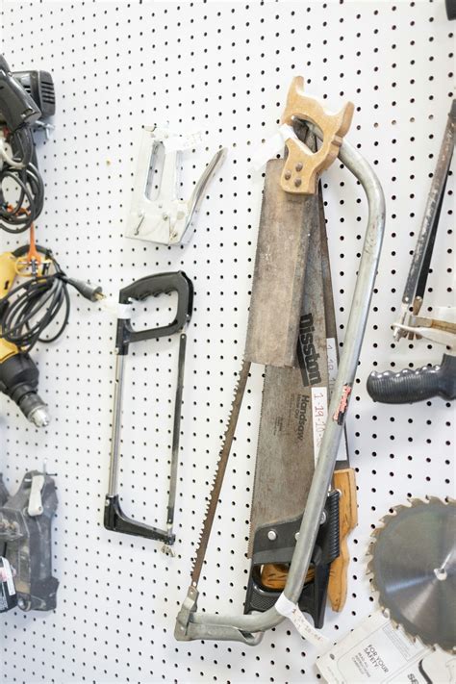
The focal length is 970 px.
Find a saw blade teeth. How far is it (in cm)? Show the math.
Position in the image: (219, 469)
Edge pixels: (192, 583), (244, 360)
Apparent span = √((244 - 192)² + (583 - 360)²) = 229 px
Physical span ≈ 32.2 cm
Depth = focal length · physical span / apparent span = 970 · 32.2 / 229 = 136.4 cm
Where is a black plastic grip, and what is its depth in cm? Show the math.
Position in the image: (285, 555)
Edge pixels: (260, 612), (338, 492)
Apparent span = √((338 - 260)² + (612 - 492)²) = 143 px
Physical span ≈ 18.7 cm
Depth = focal length · physical span / apparent span = 970 · 18.7 / 143 = 126.8 cm
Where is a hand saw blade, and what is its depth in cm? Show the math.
Position in the image: (294, 407)
Edge pixels: (251, 554), (317, 205)
Apparent span = √((317 - 251)² + (554 - 205)²) = 355 px
Physical span ≈ 47.0 cm
Depth = focal length · physical span / apparent span = 970 · 47.0 / 355 = 128.4 cm
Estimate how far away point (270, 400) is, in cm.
130.5
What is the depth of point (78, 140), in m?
1.53
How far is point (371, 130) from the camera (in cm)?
125.5
